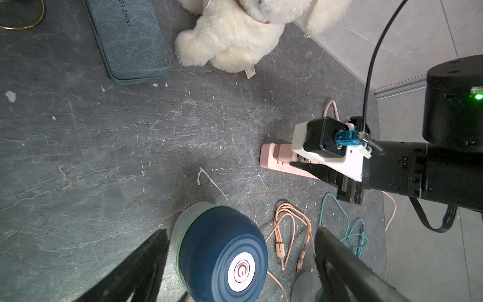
In the pointing direction, the distance still to close between the jaws and the navy grinder at [222, 248] is 0.030 metres.
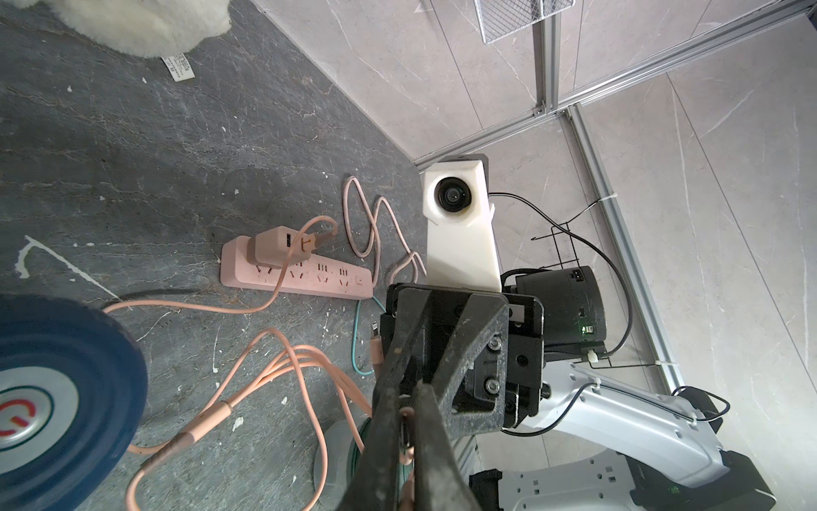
In the pointing direction, the distance still to close between the jaws and the pink power strip at [301, 274] is 0.219 metres.
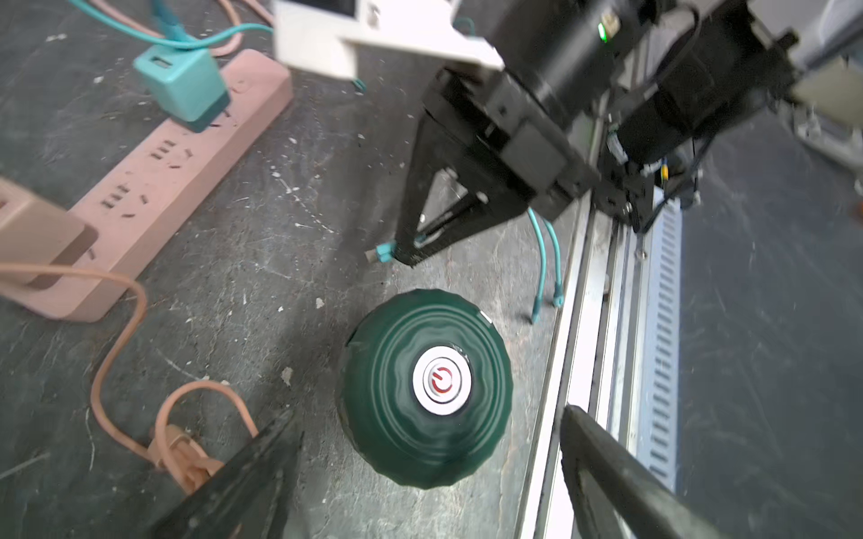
In the pointing direction, the distance still to close between the jaws and the green grinder is 0.025 metres.
